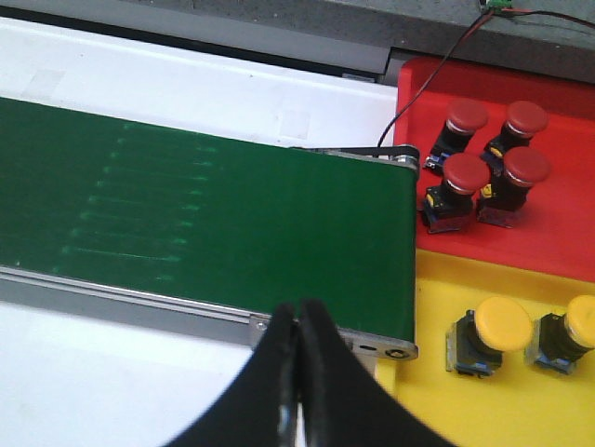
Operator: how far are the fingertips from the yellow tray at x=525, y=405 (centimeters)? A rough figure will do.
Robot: 31
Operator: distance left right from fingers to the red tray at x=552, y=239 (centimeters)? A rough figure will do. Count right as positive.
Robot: 24
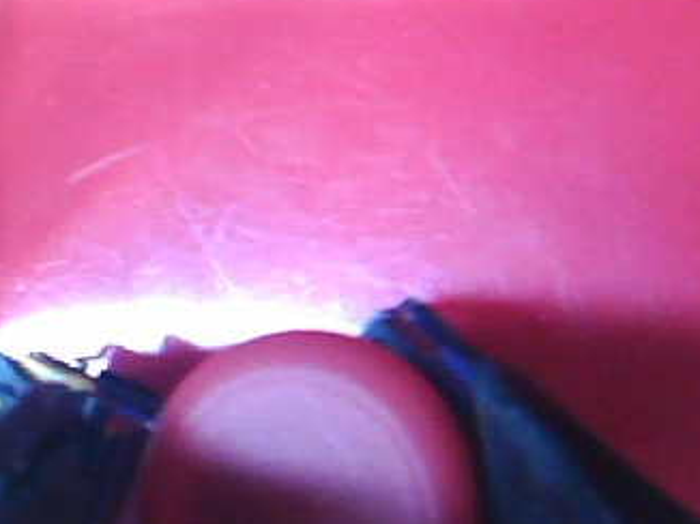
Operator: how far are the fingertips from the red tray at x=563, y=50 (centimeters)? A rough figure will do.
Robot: 10
